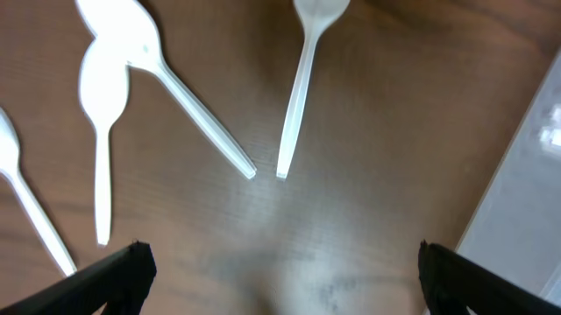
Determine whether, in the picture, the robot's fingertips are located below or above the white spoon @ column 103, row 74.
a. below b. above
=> a.
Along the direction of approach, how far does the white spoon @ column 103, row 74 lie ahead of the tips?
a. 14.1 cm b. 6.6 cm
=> a.
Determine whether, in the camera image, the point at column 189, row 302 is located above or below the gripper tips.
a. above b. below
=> b.
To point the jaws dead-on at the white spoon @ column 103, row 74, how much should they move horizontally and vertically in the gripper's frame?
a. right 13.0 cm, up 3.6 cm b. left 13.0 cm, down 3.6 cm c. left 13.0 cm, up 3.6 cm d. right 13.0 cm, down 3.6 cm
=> c.
